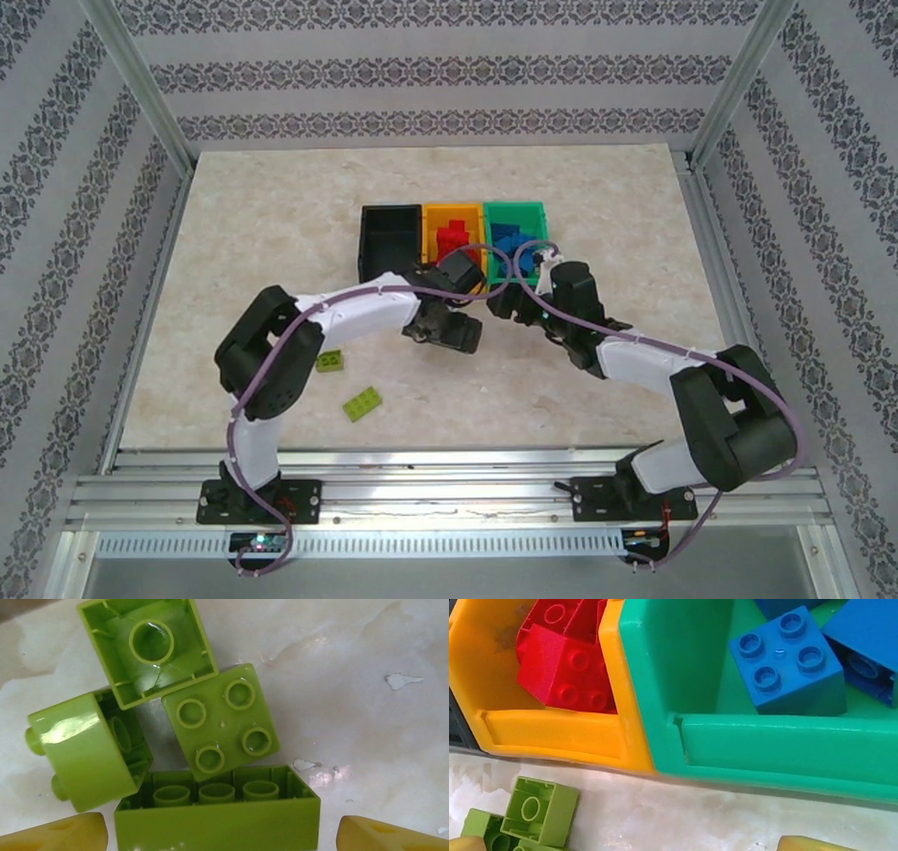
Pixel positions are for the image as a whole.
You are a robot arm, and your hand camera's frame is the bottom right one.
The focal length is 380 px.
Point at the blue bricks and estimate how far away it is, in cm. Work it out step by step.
Position in the image: (787, 659)
Edge pixels: (749, 692), (834, 654)
Apparent span = sqrt((834 - 749)^2 + (692 - 654)^2) = 93 px
Actual span: about 3.1 cm
Depth = focal length * actual span / apparent span = 380 * 3.1 / 93 = 12.7 cm
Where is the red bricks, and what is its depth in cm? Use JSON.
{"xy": [574, 623], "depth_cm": 20.6}
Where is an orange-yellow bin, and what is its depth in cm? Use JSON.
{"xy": [485, 642], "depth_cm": 21.8}
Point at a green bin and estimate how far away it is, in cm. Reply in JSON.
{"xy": [687, 623], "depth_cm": 15.7}
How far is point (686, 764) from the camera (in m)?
0.148
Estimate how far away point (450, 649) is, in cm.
20.2
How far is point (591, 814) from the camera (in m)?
0.208
